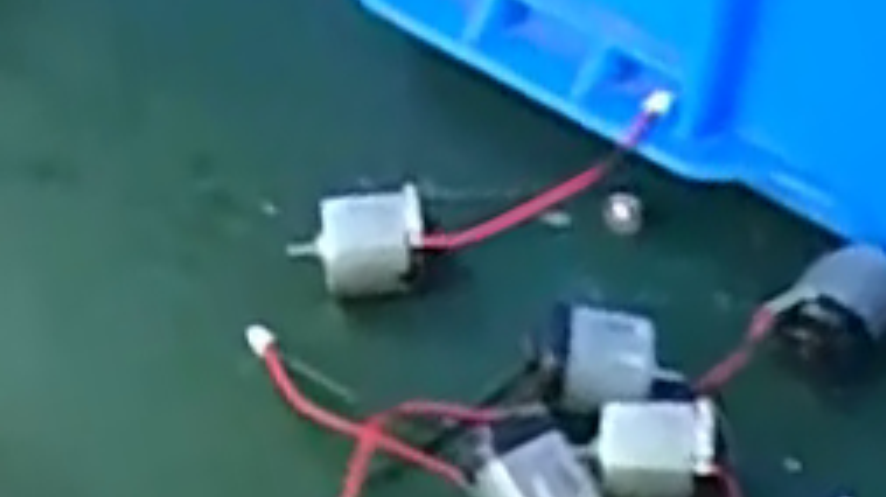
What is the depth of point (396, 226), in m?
0.378
